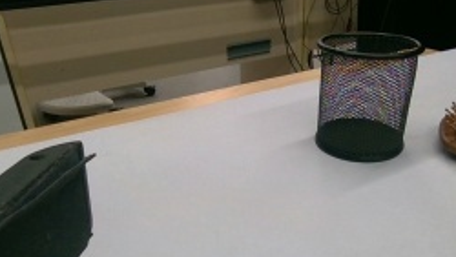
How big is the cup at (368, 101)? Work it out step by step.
Physical size: about 12.4 cm
Edge pixels: (367, 161), (370, 33)
Size in pixels = sqrt((370 - 367)^2 + (161 - 33)^2) = 128 px
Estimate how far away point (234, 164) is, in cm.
36.0
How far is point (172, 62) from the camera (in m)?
1.561
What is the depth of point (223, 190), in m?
0.324
